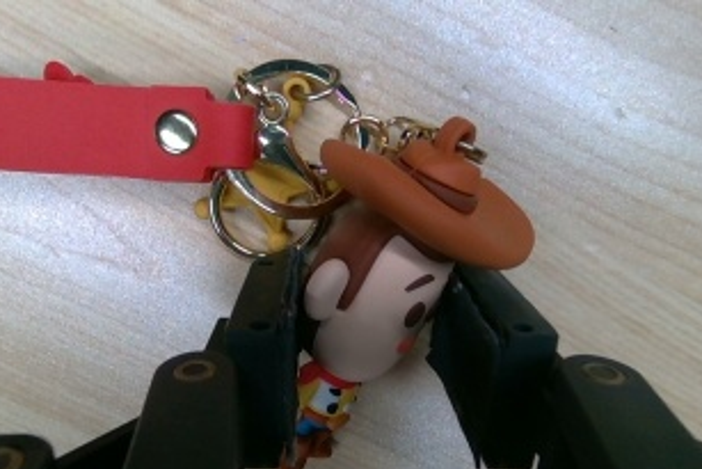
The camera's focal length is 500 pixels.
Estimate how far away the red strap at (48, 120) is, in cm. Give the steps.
Real size: about 1.5 cm
Edges: (45, 170), (51, 81)
Apparent size = sqrt((51 - 45)^2 + (170 - 81)^2) = 89 px
Distance from the camera = focal length * real size / apparent size = 500 * 1.5 / 89 = 8.4 cm
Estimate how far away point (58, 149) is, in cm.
8.8
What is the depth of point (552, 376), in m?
0.07
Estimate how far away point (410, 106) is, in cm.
10.1
